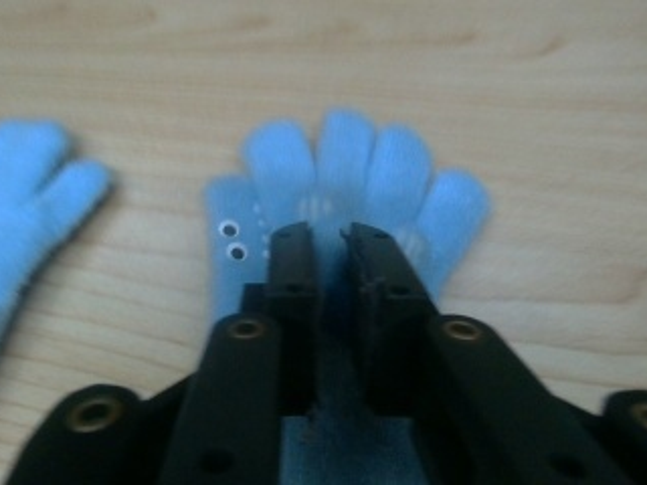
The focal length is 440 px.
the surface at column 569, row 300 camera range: 13.3 cm
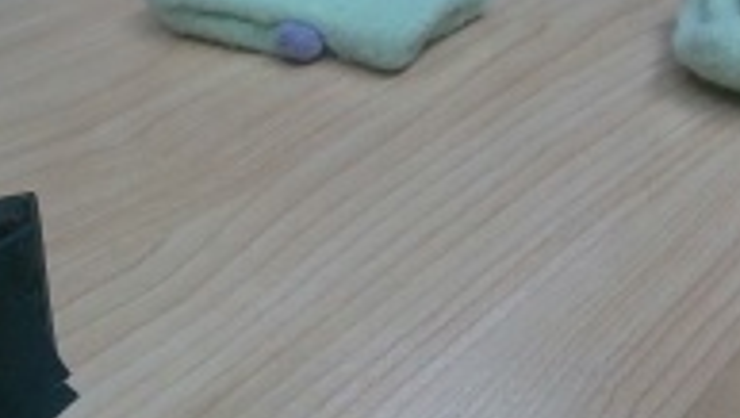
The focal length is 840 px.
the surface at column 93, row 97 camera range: 26.8 cm
